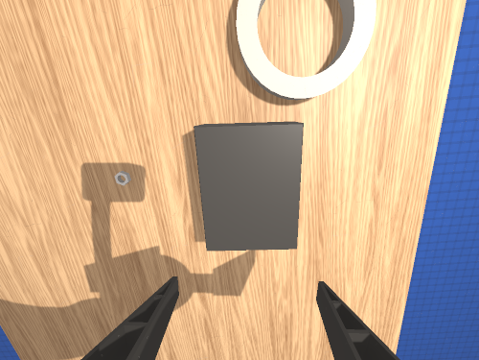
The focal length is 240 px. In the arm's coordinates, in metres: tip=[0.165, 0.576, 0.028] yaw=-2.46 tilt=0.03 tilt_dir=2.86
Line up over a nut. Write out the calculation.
Nut: pixel (120, 180)
Spot straight below the gripper: (247, 244)
Error right in the image ≈ -0.137 m
Error up in the image ≈ 0.050 m
Image right, in the arm's axes = (cos(yaw), sin(yaw)) = (cos(-2.46), sin(-2.46)) = (-0.777, -0.630)
Image up, in the arm's axes = (-sin(yaw), cos(yaw)) = (0.630, -0.777)
Move = error right × image right + error up × image up = -0.137 × (-0.777, -0.630) + 0.050 × (0.630, -0.777) = (0.138, 0.047) m
New position = tip + move = (0.165, 0.576) + (0.138, 0.047) = (0.303, 0.623) m
Distance to move = √(0.138² + 0.047²) = 0.146 m
Lined up before the move (within 0.02 m)? 0.146 ≥ 0.02, so no
